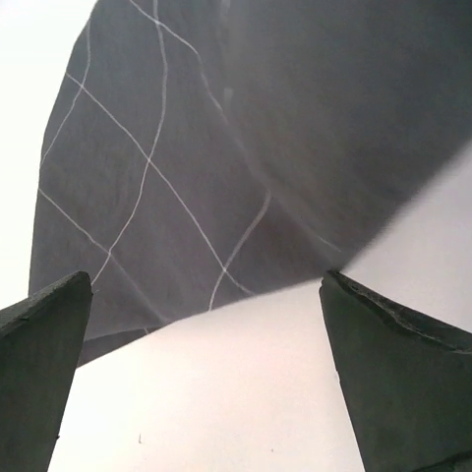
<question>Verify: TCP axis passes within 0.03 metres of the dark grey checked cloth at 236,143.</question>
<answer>no</answer>
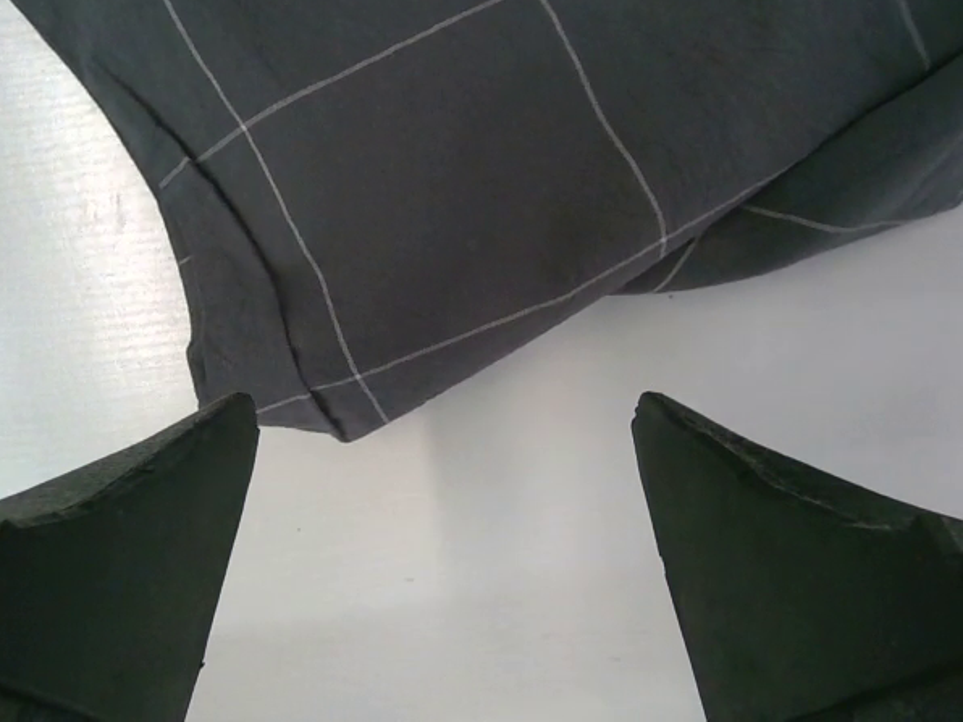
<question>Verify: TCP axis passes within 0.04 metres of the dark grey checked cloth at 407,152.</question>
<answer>yes</answer>
